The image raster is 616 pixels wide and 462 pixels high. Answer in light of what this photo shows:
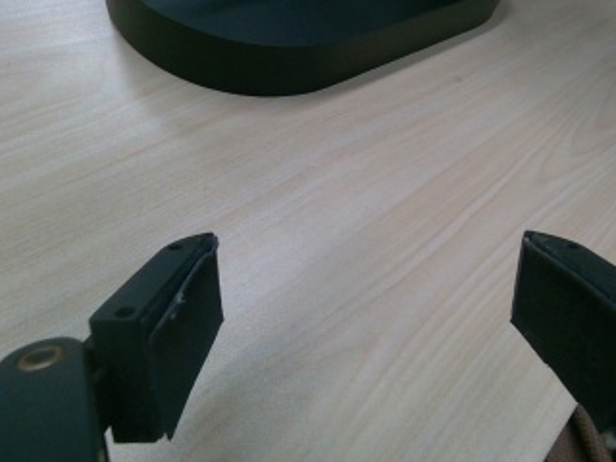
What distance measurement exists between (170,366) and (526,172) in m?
0.214

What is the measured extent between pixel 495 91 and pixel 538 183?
72mm

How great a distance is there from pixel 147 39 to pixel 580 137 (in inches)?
9.86

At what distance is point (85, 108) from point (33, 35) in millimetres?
52

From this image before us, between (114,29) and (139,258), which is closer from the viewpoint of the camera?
(139,258)

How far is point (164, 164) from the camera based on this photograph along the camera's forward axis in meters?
0.179

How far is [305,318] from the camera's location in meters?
0.156

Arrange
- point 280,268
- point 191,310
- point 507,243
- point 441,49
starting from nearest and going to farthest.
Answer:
point 191,310 < point 280,268 < point 507,243 < point 441,49

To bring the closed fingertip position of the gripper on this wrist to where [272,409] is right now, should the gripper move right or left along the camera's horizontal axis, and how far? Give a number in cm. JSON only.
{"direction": "left", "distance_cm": 2.7}

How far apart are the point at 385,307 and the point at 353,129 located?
0.095 meters

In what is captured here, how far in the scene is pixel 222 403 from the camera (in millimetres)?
136

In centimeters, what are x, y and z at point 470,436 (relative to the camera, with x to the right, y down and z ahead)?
(5.8, 7.3, 14.5)

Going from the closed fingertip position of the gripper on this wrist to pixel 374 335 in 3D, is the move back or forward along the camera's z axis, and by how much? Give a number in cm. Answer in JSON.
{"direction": "forward", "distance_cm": 4.4}

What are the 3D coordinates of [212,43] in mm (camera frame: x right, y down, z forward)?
(-42, -82, 185)

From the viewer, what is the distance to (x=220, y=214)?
171 millimetres

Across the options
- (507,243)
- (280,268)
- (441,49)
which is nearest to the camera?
(280,268)

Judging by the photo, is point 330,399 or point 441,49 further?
point 441,49

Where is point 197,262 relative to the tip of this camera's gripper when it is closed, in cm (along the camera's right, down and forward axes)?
(-3.7, -0.1, -2.8)

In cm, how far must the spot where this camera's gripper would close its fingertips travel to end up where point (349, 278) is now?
5.6

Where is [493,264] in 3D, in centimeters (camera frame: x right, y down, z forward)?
(8.4, 1.5, 18.6)

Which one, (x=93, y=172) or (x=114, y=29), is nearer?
(x=93, y=172)

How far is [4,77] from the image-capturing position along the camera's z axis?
18.5 cm

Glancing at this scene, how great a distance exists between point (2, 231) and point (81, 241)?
0.026 metres

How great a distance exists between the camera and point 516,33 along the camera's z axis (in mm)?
299

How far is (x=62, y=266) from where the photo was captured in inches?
5.84

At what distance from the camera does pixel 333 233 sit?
178mm

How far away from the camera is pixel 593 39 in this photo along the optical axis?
32.2cm
